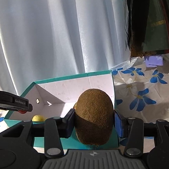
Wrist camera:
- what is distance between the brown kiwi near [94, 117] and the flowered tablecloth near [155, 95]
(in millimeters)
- 378 millimeters
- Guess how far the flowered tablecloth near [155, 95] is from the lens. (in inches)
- 17 inches
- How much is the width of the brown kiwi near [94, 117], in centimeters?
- 3 centimeters
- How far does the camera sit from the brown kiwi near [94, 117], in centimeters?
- 11 centimeters
